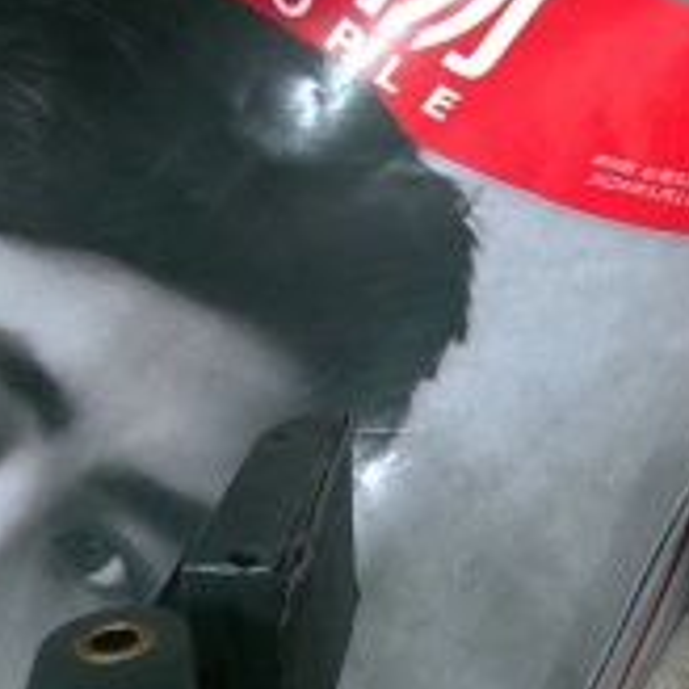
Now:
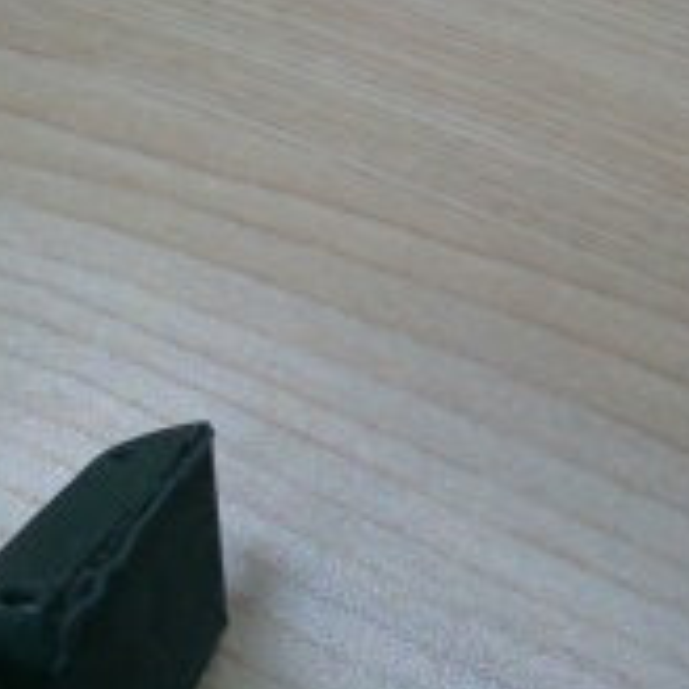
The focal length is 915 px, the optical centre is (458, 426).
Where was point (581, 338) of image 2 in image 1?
out of view
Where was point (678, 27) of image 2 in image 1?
out of view
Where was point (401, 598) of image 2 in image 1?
out of view
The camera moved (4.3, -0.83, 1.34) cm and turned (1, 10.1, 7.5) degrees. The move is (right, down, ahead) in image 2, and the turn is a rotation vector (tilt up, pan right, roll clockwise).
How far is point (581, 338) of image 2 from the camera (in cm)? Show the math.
Match in image 1: out of view, so can't triangulate
Estimated depth ~ 12.5 cm
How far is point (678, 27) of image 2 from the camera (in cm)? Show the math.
Match in image 1: out of view, so can't triangulate
Estimated depth ~ 15.4 cm
